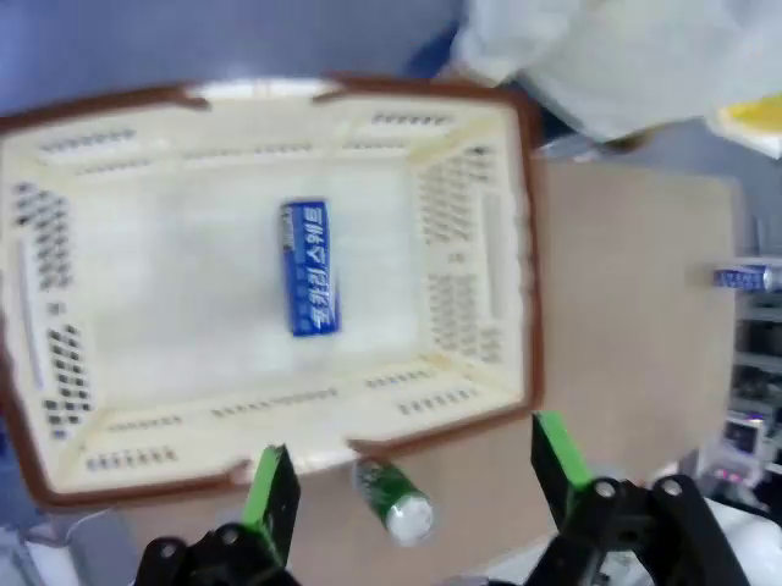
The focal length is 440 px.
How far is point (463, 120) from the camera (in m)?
0.338
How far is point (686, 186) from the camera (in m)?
0.708
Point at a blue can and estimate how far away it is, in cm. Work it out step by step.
Location: (308, 267)
Edge pixels: (302, 200), (315, 334)
Size in the image = sqrt((315 - 302)**2 + (334 - 200)**2) = 135 px
Real size ~ 13.1 cm
Distance = focal length * real size / size in the image = 440 * 13.1 / 135 = 42.7 cm
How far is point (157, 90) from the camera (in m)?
0.219
